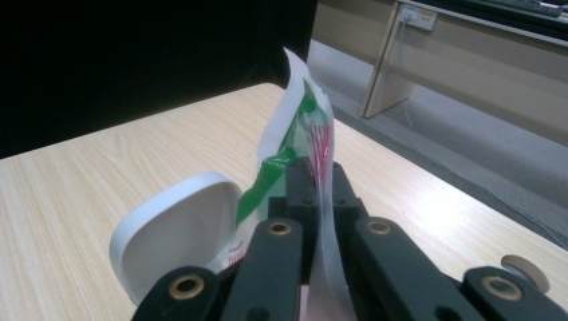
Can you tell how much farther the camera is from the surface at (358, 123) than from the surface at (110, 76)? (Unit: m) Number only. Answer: 1.25
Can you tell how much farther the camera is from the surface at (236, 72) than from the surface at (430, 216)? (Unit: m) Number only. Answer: 0.56
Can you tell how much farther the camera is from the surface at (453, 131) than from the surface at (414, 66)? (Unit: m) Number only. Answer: 0.38
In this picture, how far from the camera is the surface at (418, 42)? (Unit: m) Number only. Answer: 1.47
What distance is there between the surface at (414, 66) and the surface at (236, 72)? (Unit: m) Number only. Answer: 1.07
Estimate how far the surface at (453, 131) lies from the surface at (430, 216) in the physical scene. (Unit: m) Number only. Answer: 1.82
